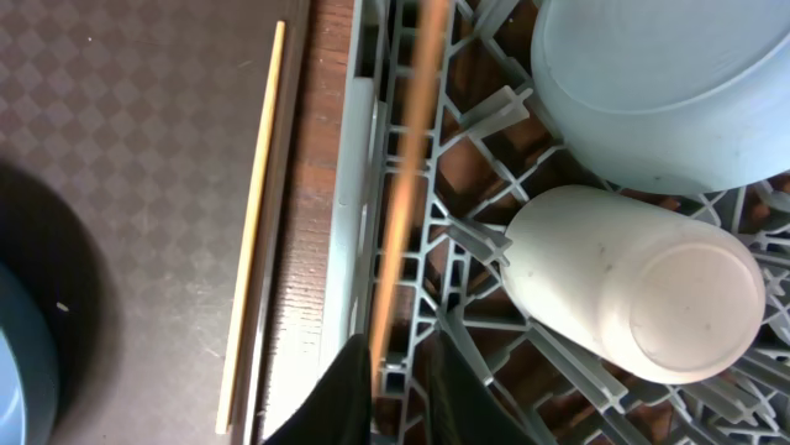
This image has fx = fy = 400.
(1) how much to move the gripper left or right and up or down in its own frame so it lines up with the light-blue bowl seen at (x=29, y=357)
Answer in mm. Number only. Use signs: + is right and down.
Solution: -178, 71
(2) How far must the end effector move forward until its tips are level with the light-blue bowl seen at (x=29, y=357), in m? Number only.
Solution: 0.076
